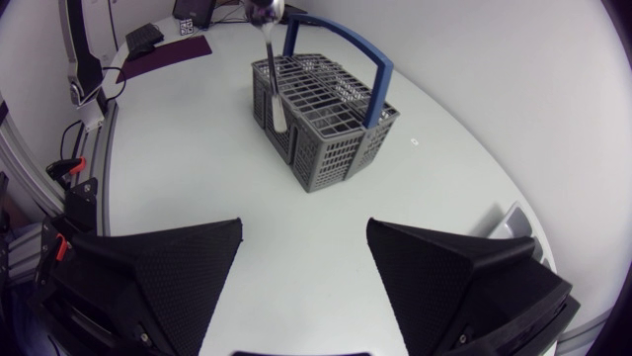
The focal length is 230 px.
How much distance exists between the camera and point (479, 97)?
492 millimetres

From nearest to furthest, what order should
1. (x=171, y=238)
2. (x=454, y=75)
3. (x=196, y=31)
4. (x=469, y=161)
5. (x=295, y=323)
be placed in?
(x=171, y=238)
(x=295, y=323)
(x=469, y=161)
(x=454, y=75)
(x=196, y=31)

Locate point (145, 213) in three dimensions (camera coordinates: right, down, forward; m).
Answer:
(-0.247, 0.071, 0.275)

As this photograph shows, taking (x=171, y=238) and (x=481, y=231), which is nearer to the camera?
(x=171, y=238)

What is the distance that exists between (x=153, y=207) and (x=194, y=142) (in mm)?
144

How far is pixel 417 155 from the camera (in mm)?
437

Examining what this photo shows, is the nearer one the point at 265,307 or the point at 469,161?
the point at 265,307

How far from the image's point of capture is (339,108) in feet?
0.967

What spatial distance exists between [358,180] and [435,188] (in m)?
0.165

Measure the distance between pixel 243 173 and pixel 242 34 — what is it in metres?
0.714

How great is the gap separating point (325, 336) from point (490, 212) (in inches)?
16.64

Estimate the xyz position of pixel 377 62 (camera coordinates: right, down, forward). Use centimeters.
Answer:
(7.7, -11.4, 21.9)

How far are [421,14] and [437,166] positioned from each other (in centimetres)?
51.1

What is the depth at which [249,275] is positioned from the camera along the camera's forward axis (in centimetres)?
25.2

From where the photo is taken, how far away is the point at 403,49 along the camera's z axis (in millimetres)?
662

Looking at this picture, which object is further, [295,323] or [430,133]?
[430,133]

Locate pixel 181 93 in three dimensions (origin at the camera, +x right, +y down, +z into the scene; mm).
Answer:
(-309, -180, 470)

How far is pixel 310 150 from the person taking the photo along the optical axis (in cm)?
28.7

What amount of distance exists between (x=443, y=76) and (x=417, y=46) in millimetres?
137

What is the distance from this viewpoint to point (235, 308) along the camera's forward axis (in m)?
0.222

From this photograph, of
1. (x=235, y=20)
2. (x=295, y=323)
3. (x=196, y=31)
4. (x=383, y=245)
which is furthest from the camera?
(x=235, y=20)

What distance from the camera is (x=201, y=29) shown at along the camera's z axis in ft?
2.635

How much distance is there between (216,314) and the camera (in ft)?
0.694
